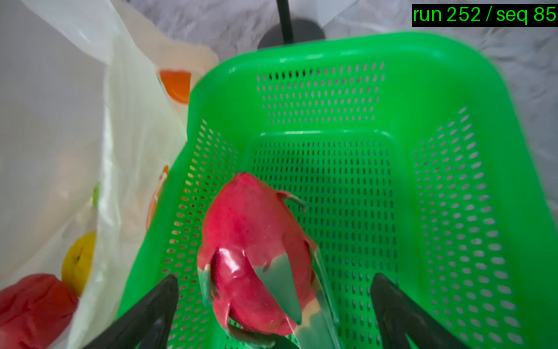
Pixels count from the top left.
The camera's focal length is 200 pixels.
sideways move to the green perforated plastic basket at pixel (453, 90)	right 0.15 m
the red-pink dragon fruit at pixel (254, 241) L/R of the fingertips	left
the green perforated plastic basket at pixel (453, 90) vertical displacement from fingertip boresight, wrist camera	up 0.07 m
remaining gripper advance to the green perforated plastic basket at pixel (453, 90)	0.11 m
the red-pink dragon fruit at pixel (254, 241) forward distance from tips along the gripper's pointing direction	0.04 m
